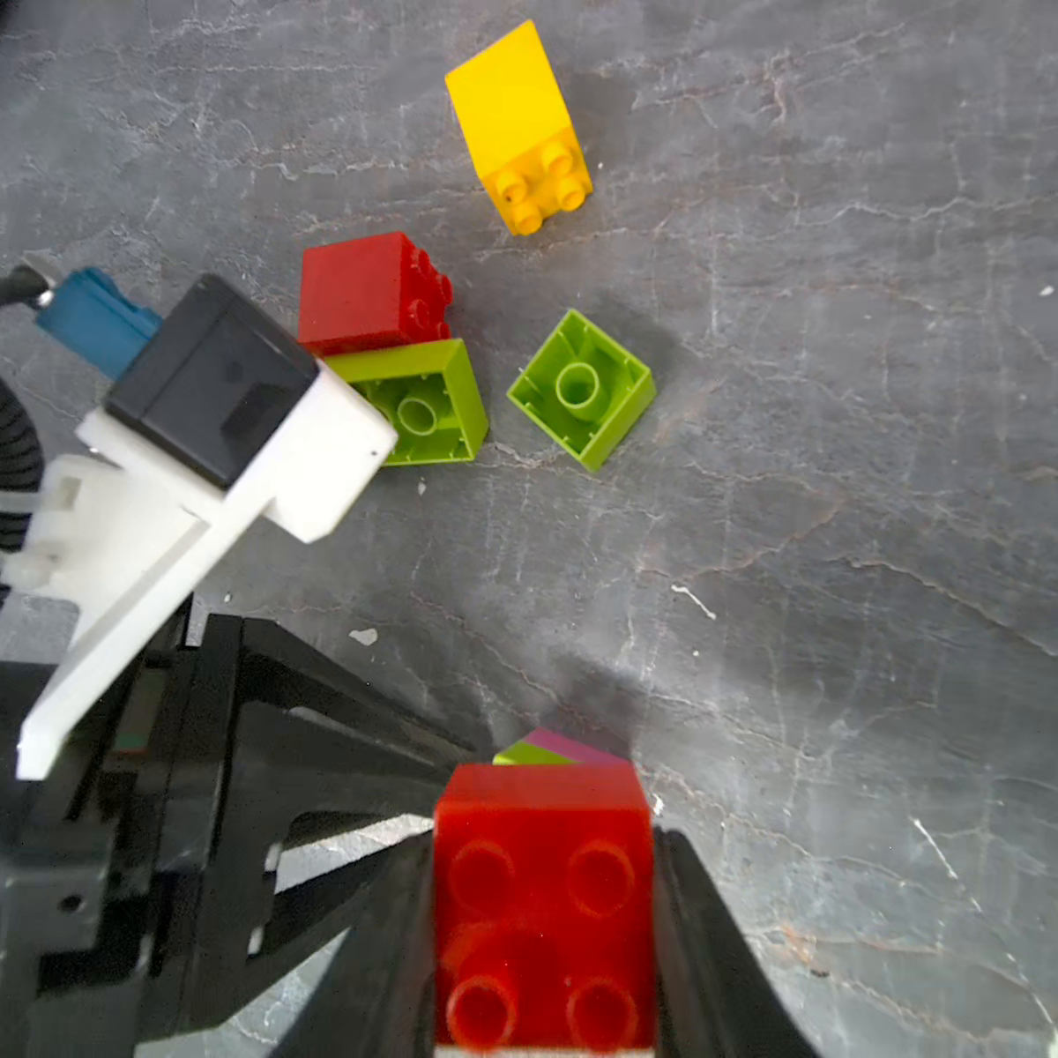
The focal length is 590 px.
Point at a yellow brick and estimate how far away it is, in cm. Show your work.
Location: (513, 115)
Endpoints: (469, 149), (568, 113)
Apparent size = √((568 − 469)² + (149 − 113)²) = 105 px
True size ≈ 3.2 cm
Depth = focal length × true size / apparent size = 590 × 3.2 / 105 = 18.0 cm
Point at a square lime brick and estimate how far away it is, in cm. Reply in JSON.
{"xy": [413, 380], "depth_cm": 19.0}
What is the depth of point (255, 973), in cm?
13.5
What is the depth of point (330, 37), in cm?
25.0
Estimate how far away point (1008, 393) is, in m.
0.16
